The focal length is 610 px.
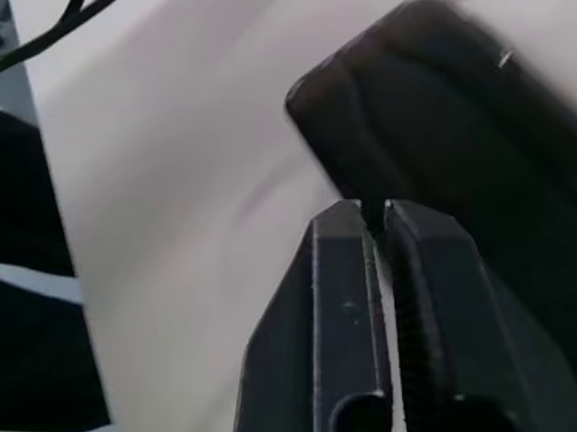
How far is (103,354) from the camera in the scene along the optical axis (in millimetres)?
270

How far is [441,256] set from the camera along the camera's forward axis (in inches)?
2.94

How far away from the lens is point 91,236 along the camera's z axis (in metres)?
0.308

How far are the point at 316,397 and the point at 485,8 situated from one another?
0.221 m

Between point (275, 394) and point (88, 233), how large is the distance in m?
0.268

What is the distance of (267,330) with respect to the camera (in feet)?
0.228

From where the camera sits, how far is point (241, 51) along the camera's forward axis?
0.307 metres

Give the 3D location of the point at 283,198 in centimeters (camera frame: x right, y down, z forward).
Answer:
(-0.2, -0.7, 25.1)

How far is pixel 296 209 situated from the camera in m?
0.244

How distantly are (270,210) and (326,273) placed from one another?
18.0 cm

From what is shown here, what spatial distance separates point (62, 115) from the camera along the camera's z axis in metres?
0.368

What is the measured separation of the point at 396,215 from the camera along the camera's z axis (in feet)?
0.280

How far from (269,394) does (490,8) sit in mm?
221

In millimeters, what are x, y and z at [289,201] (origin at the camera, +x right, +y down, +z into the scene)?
(1, -6, 248)

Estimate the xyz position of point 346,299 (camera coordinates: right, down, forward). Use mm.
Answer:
(7, 9, 69)

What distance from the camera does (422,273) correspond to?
72 mm
